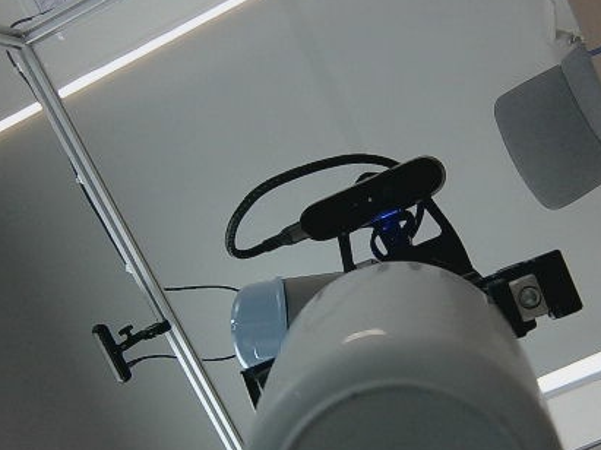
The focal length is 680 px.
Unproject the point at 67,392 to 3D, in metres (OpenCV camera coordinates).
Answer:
(-0.877, 0.635, 2.611)

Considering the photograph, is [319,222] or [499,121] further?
[499,121]

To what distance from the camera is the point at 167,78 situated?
2.408m

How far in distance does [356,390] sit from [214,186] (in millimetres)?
2340

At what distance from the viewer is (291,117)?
2365mm

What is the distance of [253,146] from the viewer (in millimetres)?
2397

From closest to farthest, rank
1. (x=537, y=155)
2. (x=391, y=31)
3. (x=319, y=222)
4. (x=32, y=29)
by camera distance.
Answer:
(x=319, y=222) → (x=32, y=29) → (x=537, y=155) → (x=391, y=31)

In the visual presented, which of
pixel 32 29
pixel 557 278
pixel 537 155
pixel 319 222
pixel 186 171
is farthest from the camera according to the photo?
pixel 186 171

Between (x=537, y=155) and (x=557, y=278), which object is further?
(x=537, y=155)

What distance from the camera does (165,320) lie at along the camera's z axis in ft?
4.238

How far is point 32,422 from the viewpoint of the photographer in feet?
8.701

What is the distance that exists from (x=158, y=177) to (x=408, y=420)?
2.406 m

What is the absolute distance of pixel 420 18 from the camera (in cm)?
226.0

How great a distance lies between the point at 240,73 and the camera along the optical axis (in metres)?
2.370

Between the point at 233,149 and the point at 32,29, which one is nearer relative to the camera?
the point at 32,29

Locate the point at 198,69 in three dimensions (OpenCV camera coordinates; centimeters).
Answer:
(-34.9, -53.4, 238.8)

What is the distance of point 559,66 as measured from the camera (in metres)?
2.131

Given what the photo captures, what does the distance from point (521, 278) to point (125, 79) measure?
2326mm

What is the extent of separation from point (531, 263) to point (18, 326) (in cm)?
261.4

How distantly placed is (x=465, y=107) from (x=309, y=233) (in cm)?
200.4

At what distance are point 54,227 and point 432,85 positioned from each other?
56.38 inches

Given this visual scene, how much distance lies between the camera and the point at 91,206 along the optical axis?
4.197ft

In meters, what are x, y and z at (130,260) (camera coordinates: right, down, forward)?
(-0.313, 0.067, 1.281)
